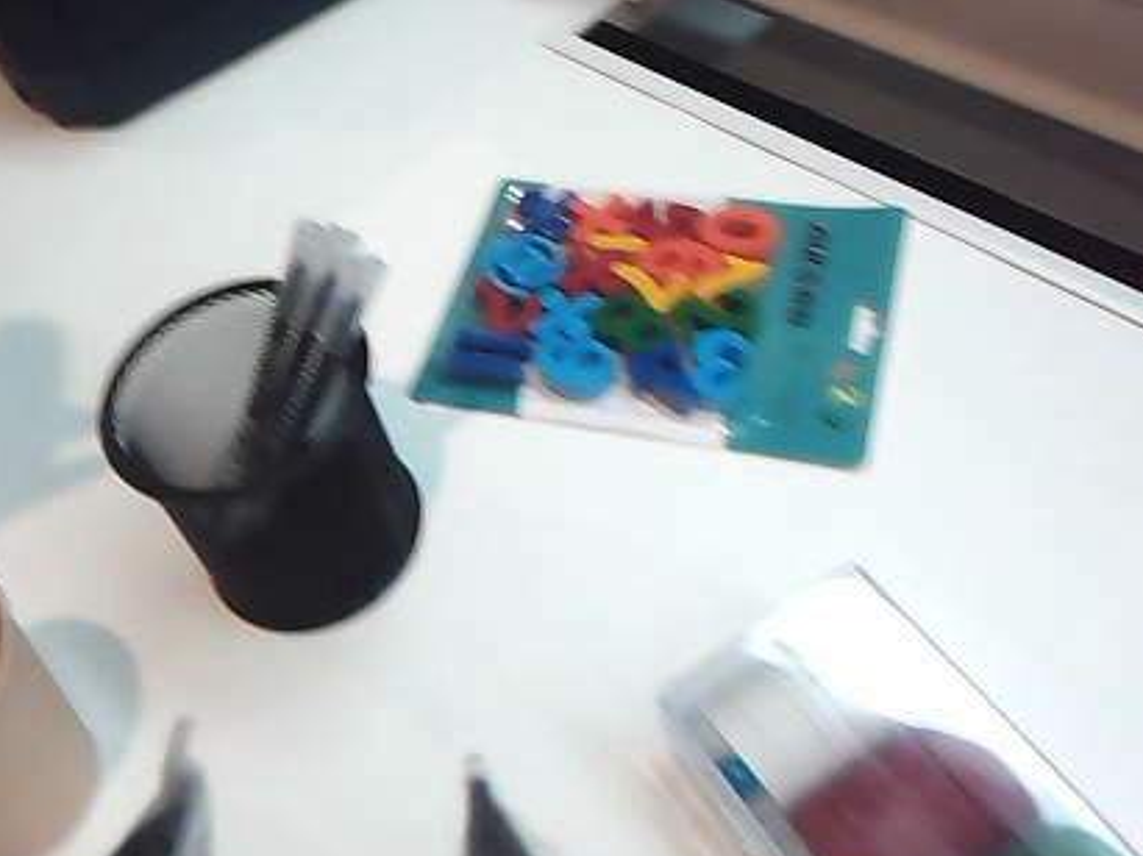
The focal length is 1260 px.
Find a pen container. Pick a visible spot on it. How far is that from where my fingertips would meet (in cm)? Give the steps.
Where the fingertips would meet: at (329, 796), depth ≈ 9.6 cm
Pen container: at (304, 532), depth ≈ 40.9 cm
Ahead = object depth - fingertip depth = 40.9 - 9.6 = 31.3 cm
Right of the fingertips ≈ -3.7 cm
Down from the fingertips ≈ 3.7 cm
Total distance = √(ahead² + right² + down²) = √(31.3² + (-3.7)² + 3.7²) = 31.7 cm
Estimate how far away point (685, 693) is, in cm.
37.2
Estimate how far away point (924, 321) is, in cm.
48.7
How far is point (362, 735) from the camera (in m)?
0.424
